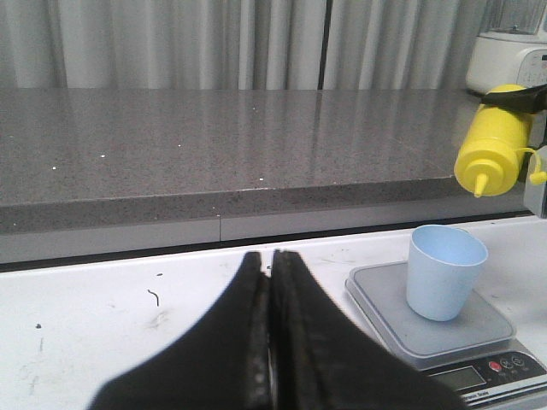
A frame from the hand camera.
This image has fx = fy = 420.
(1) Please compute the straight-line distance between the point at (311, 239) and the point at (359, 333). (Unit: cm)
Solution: 59.3
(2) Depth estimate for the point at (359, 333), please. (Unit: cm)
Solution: 7.4
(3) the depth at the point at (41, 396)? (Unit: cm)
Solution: 39.1
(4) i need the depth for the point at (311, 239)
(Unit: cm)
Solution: 66.2
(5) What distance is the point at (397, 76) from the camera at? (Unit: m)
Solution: 1.311
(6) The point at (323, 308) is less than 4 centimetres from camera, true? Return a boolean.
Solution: false
